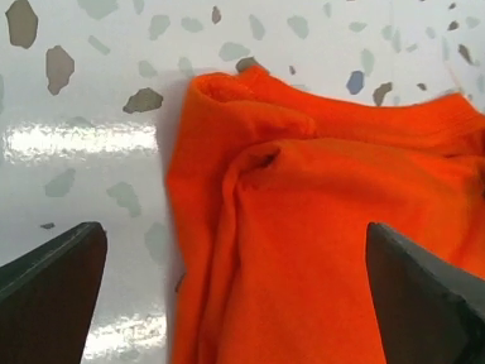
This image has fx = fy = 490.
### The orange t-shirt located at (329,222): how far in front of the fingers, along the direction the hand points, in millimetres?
Approx. 59 mm.

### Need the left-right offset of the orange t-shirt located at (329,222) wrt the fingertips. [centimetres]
Looks like 4.3 cm to the right.

